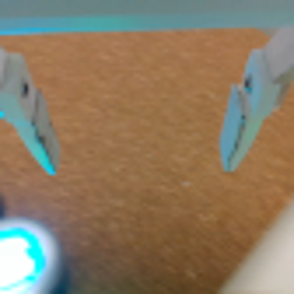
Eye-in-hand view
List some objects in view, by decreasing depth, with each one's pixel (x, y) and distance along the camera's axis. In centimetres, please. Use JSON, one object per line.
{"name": "white object", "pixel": [271, 267], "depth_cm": 28.4}
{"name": "white object", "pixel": [29, 257], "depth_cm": 23.6}

